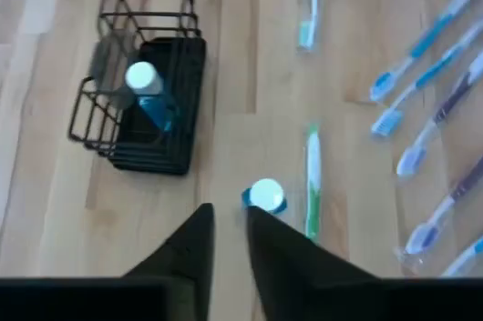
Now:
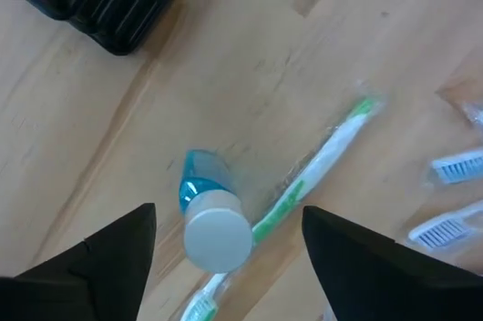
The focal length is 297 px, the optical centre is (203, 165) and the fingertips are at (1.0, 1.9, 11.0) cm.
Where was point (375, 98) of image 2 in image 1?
[314, 122]
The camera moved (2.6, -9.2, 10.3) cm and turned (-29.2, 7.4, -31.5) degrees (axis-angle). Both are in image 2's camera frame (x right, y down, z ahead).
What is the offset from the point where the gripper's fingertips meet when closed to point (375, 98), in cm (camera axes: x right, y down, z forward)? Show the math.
Match in image 1: (314, 122)
Lens distortion: small
Corrected for the turn = (314, 122) rotated by (29.2, -7.4, 31.5) degrees = (338, 24)
Shift in y = 24 − 98 = -74 px
Pixels from centre = 24 − 165 = -141 px
Depth = (focal length × move down − pixels from centre × move ahead) ÷ shift = (297 × (-9.2) − (-141) × 10.3) ÷ (-74) = (-2732.4 − (-1452.3)) ÷ (-74) = -1280.1 ÷ (-74) = 17.3 cm
Right of the camera = (x − centre x) × depth ÷ focal length = (375 − 203) × 17.3 ÷ 297 = 10.0 cm
Down from the camera = (y − centre y) × depth ÷ focal length = (98 − 165) × 17.3 ÷ 297 = -3.9 cm
Offset = (right, down, depth) − fingertips = (10.0, -3.9, 17.3) − (1.0, 1.9, 11.0) = (9.0, -5.8, 6.3) cm
If I closed now, would that point be between the fingertips? no
